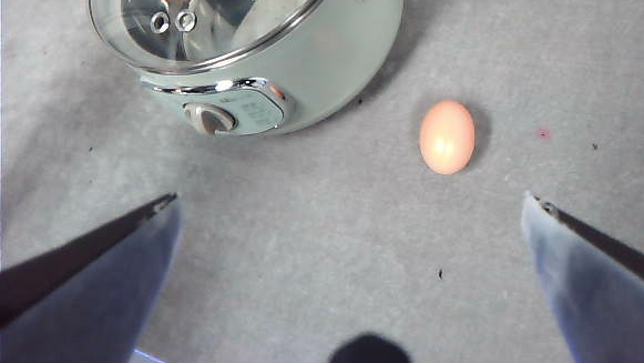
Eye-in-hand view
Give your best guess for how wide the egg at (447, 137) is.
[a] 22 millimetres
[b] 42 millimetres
[b]
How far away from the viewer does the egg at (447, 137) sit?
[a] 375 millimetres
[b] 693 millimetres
[a]
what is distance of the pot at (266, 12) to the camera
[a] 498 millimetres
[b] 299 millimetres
[a]
